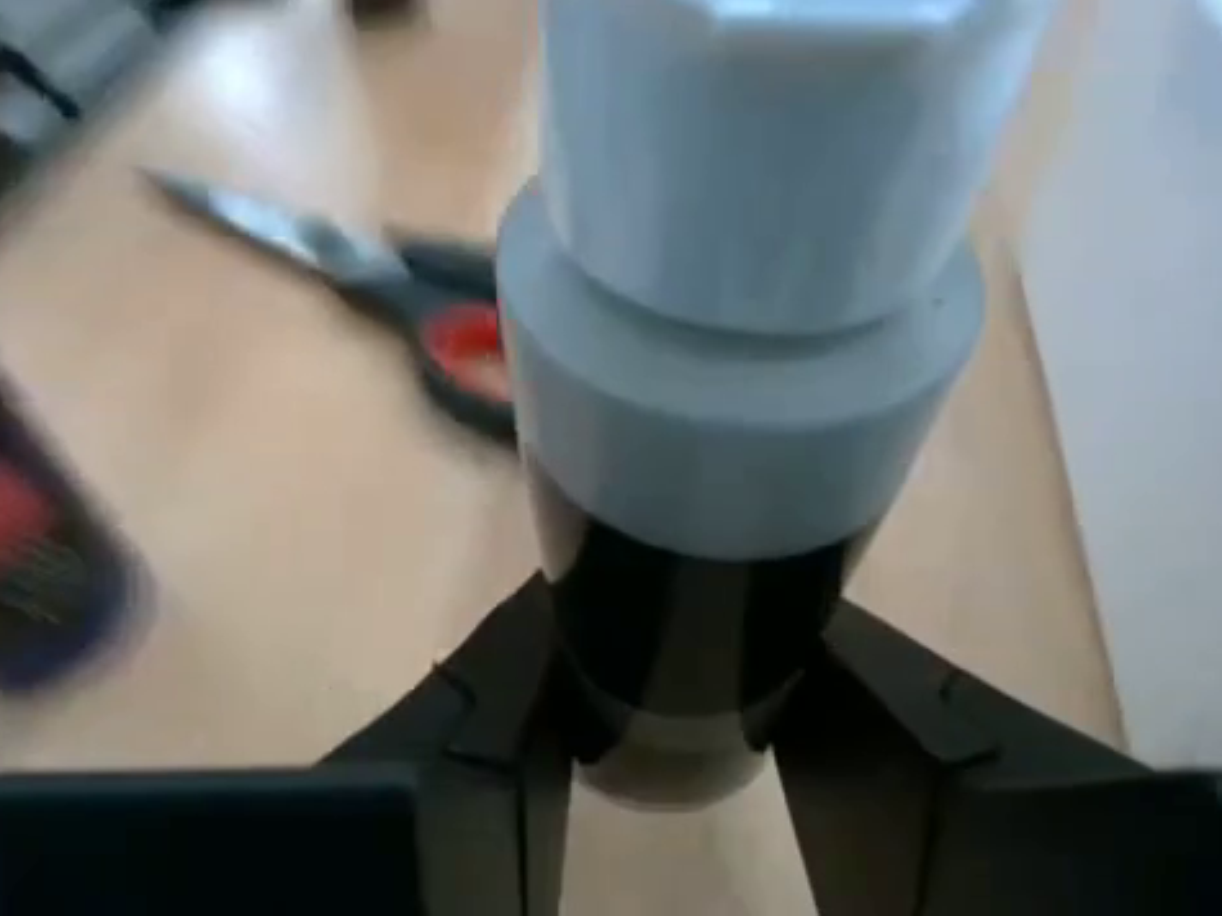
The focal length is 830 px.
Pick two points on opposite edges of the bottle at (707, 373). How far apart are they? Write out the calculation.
Real size ~ 2.9 cm
Opposite edges: (508, 337), (933, 414)
Size in the image = sqrt((933 - 508)**2 + (414 - 337)**2) = 432 px
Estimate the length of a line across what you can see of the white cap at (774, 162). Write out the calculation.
Real size ~ 2.6 cm
Opposite edges: (544, 162), (986, 162)
Size in the image = 986 - 544 = 442 px
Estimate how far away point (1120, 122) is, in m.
0.159
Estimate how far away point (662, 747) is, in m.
0.083
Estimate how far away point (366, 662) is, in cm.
15.0
